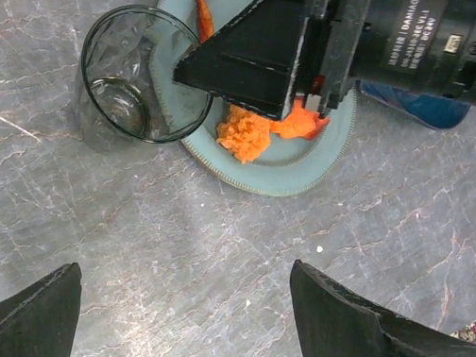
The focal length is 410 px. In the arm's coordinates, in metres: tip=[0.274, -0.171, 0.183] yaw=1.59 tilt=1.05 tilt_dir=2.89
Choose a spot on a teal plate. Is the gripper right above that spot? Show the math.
Teal plate: pixel (297, 161)
Going straight down, the gripper lands at: (89, 271)
Error right in the image ≈ 0.187 m
Error up in the image ≈ 0.101 m
Image right, in the arm's axes = (cos(yaw), sin(yaw)) = (cos(1.59), sin(1.59)) = (-0.019, 1.000)
Image up, in the arm's axes = (-sin(yaw), cos(yaw)) = (-1.000, -0.019)
Move = error right * image right + error up * image up = 0.187 * (-0.019, 1.000) + 0.101 * (-1.000, -0.019) = (-0.105, 0.185) m
Target = tip + move = (0.274, -0.171) + (-0.105, 0.185) = (0.169, 0.014) m
Distance to move = sqrt((-0.105)^2 + 0.185^2) = 0.213 m
Lined up (within 0.02 m)? 0.213 >= 0.02, so no
